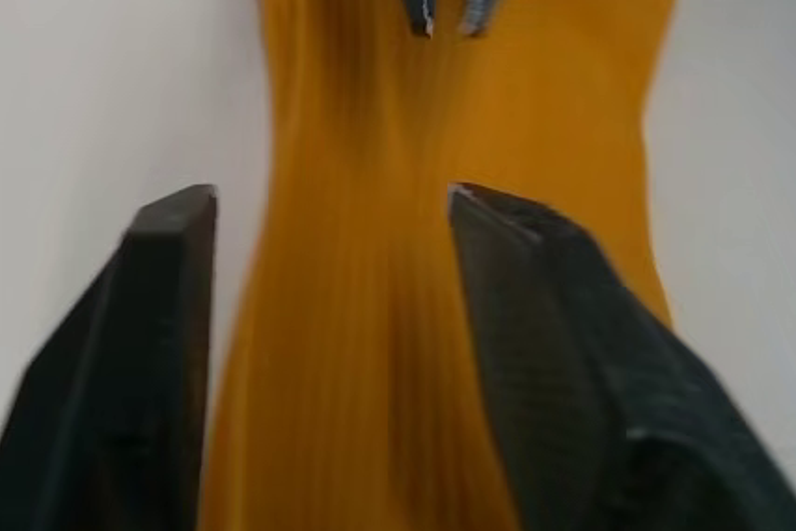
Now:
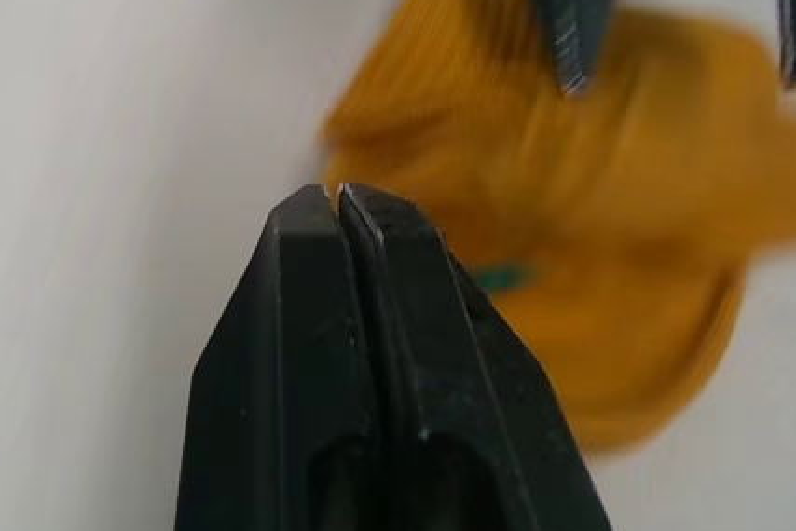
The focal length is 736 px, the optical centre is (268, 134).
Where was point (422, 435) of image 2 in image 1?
on the gripper
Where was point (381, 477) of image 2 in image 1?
on the gripper
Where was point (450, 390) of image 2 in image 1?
on the gripper
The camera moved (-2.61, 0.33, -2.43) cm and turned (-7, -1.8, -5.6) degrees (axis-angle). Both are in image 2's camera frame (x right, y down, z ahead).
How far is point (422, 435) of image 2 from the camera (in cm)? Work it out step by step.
Same point in image 1: it moves with the camera, so can't triangulate
Depth ≈ 5.7 cm
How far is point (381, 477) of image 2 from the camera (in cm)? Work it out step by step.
Same point in image 1: it moves with the camera, so can't triangulate
Depth ≈ 5.9 cm
